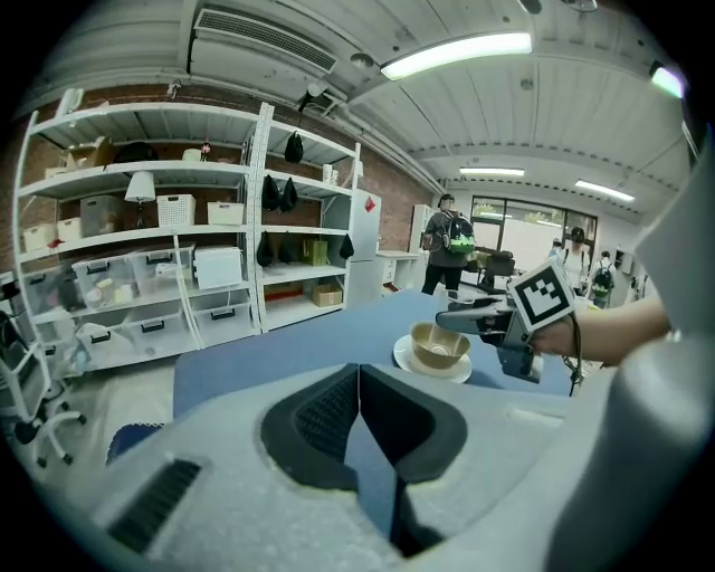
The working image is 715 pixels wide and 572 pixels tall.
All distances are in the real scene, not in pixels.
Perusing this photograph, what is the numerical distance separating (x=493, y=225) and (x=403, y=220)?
260.9 centimetres

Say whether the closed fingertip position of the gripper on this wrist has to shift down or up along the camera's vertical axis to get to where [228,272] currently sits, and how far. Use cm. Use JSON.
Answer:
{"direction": "up", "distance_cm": 13.1}

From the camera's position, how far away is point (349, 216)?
1.73 meters

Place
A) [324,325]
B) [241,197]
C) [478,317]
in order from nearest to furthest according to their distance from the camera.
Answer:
[478,317] < [324,325] < [241,197]

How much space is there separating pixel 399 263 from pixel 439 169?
9.132 ft

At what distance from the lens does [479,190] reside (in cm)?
371.9

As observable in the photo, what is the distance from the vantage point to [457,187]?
3963 millimetres

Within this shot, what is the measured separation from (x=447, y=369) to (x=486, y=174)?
4953mm

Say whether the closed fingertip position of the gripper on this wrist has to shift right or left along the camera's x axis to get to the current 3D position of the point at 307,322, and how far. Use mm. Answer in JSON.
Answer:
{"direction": "left", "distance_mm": 126}

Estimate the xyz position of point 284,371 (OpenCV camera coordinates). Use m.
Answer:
(-0.115, 0.140, 0.238)

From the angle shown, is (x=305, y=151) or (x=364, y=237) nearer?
(x=305, y=151)

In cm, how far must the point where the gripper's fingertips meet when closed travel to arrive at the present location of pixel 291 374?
18.8

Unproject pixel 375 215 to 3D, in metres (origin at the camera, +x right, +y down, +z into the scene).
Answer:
(0.236, -0.869, 2.045)

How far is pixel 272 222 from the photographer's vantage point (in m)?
1.73

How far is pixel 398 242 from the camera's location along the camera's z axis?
368.8 cm

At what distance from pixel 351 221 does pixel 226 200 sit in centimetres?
130.9

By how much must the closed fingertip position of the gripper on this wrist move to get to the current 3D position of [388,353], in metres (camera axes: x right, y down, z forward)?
(0.051, 0.081, 0.197)

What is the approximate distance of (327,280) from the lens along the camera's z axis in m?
2.20

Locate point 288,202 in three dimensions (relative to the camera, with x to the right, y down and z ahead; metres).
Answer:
(-0.526, -0.621, 1.174)

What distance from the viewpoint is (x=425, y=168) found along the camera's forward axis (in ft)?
11.22

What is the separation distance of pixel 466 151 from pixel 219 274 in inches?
152.98

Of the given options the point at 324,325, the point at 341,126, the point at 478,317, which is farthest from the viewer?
the point at 341,126

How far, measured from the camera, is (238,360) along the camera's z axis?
238 millimetres

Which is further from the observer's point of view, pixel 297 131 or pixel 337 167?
pixel 337 167

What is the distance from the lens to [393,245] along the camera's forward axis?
11.780ft

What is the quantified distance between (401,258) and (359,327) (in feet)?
8.48

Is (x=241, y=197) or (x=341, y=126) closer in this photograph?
(x=241, y=197)
